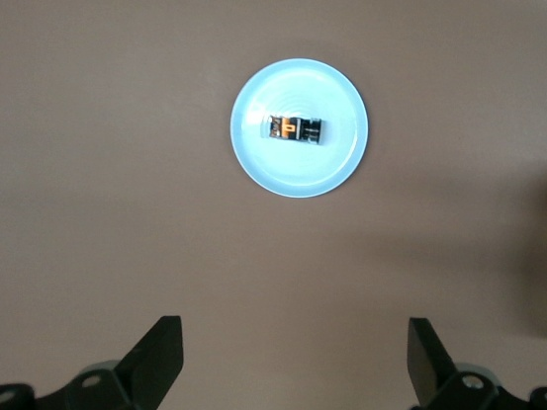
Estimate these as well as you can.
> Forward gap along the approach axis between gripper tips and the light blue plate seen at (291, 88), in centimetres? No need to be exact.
37 centimetres
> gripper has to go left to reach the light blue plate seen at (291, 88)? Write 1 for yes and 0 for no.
1
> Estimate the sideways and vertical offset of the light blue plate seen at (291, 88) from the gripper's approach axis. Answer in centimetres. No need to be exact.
left by 3 centimetres / up by 17 centimetres
